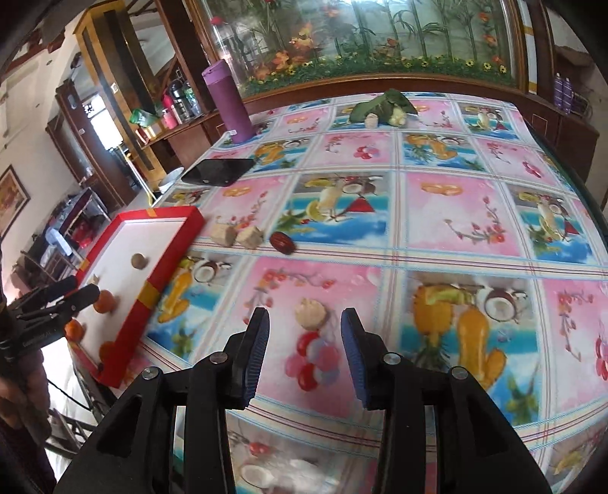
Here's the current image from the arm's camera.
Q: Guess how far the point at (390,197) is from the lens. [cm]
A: 24.5 cm
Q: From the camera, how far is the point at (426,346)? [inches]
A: 5.4 in
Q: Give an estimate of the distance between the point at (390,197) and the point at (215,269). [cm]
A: 21.1 cm
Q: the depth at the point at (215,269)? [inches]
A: 9.6 in
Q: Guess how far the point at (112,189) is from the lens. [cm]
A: 263.5 cm
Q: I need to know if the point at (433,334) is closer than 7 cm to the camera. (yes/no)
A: no
